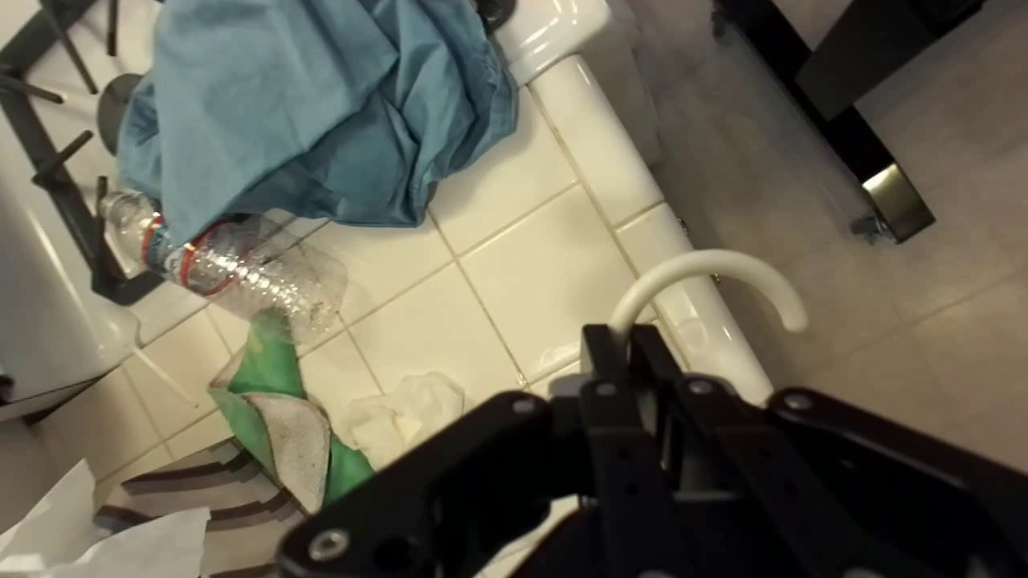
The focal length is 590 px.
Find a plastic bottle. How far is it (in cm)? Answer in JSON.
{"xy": [247, 266], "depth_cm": 45.2}
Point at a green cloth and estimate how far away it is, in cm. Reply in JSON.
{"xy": [266, 374], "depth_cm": 49.1}
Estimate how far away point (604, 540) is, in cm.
7.8
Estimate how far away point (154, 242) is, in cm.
43.8
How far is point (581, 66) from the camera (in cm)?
41.9
